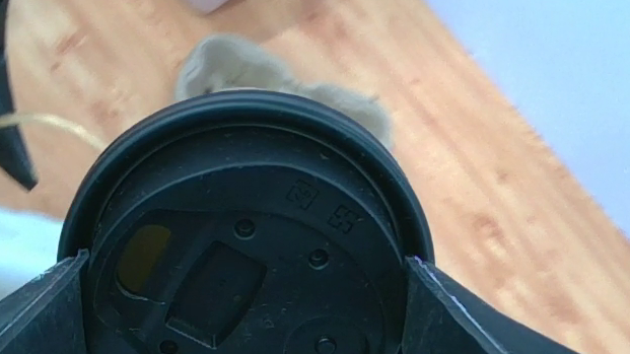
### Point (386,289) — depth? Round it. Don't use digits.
fourteen centimetres

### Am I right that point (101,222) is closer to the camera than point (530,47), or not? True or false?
true

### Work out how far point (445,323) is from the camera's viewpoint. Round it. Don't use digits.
eleven centimetres

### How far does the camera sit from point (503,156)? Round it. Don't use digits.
eighty centimetres

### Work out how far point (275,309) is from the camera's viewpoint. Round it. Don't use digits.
fourteen centimetres

